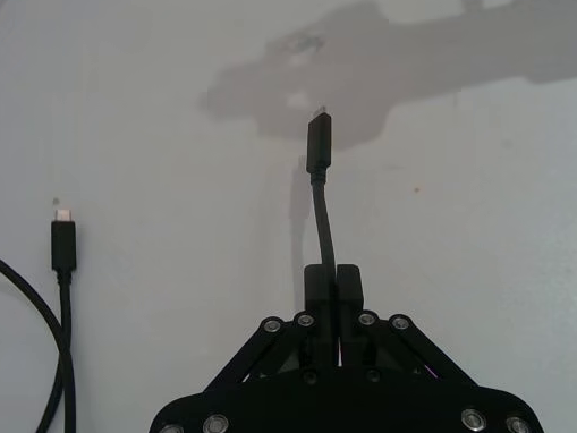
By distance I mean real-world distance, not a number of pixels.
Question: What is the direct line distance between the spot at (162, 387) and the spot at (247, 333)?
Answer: about 51 mm

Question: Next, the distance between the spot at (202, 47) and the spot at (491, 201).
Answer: about 229 mm

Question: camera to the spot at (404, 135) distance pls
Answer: about 265 mm

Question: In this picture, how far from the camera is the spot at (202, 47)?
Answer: about 331 mm

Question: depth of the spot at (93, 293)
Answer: about 267 mm

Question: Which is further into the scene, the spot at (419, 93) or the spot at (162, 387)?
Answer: the spot at (419, 93)

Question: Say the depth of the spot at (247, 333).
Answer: about 239 mm

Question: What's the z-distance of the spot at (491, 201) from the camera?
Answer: about 238 mm

